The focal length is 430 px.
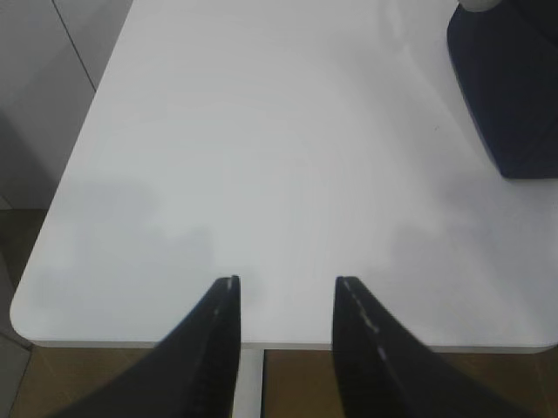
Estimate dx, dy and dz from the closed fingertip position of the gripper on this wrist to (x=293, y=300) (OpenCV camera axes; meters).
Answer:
(0.008, 0.046, 0.195)

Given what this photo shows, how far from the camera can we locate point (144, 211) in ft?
1.176

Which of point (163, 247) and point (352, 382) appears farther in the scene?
point (163, 247)

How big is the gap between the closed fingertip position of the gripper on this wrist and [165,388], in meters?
0.057

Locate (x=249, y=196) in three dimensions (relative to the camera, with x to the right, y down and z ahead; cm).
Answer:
(-2.5, 0.1, 37.2)

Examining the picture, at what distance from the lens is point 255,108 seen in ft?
1.447

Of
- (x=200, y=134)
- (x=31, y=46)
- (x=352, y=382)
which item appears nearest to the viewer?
(x=352, y=382)

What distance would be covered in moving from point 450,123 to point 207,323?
40.8 centimetres

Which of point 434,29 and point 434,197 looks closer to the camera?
point 434,197

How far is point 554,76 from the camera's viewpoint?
1.042ft

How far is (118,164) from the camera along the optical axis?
389mm

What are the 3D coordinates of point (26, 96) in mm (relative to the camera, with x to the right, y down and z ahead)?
(-527, -206, 905)

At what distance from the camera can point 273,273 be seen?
1.076 ft

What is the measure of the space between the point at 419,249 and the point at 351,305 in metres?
0.266

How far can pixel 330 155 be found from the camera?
1.329 ft

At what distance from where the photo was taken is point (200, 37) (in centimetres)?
51.3

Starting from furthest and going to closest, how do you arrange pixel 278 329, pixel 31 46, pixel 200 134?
pixel 31 46
pixel 200 134
pixel 278 329

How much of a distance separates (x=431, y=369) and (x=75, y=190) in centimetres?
35.8

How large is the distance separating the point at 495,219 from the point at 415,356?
33.0cm

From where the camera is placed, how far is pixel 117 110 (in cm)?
43.1

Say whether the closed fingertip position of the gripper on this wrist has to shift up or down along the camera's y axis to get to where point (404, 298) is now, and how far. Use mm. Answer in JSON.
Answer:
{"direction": "down", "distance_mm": 45}

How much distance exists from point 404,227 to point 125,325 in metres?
0.227

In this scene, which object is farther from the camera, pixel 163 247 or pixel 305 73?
pixel 305 73

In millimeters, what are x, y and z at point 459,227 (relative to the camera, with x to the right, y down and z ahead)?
(151, 27, 360)

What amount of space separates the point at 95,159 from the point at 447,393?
38.2 centimetres

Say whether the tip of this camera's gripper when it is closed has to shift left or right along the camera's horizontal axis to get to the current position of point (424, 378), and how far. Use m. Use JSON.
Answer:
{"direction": "right", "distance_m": 0.022}

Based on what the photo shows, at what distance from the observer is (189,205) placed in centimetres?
36.3
